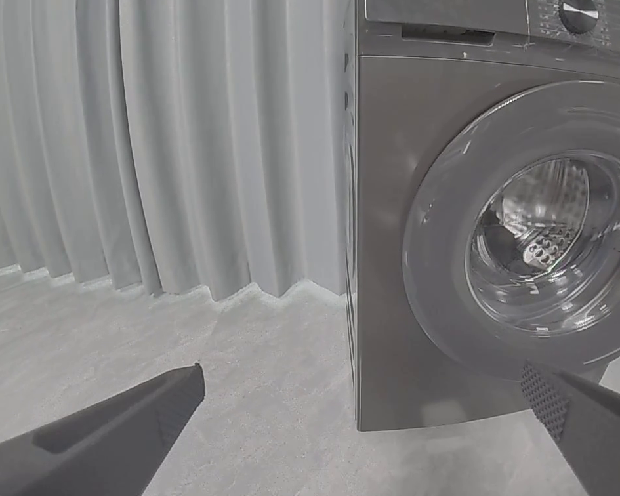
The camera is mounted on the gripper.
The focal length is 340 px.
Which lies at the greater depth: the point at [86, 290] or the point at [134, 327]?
point at [86, 290]

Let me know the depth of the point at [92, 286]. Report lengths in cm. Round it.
125

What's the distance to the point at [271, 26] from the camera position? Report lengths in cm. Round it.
81

